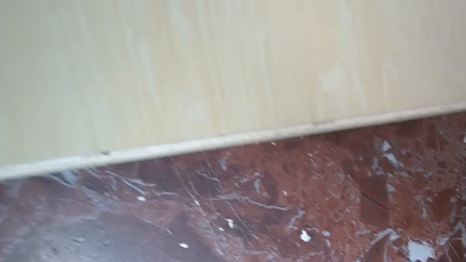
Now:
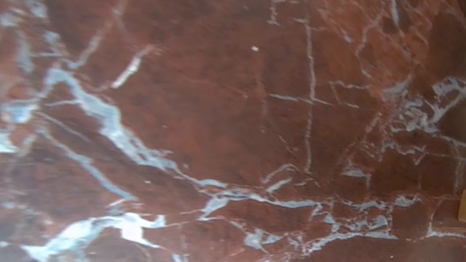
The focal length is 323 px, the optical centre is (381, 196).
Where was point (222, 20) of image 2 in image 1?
out of view
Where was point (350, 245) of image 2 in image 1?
out of view
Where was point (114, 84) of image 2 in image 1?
out of view
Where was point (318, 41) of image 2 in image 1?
out of view
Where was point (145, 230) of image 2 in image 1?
out of view
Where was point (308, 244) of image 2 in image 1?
out of view
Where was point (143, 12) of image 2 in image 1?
out of view
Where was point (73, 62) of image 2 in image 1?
out of view
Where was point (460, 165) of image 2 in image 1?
out of view
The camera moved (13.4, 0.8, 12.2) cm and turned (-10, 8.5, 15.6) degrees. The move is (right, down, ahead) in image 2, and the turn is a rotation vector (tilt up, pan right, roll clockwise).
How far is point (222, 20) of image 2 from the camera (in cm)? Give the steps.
Same point in image 1: out of view, so can't triangulate
Depth ~ 13.6 cm
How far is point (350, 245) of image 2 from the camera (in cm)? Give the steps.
Same point in image 1: out of view, so can't triangulate
Depth ~ 17.9 cm
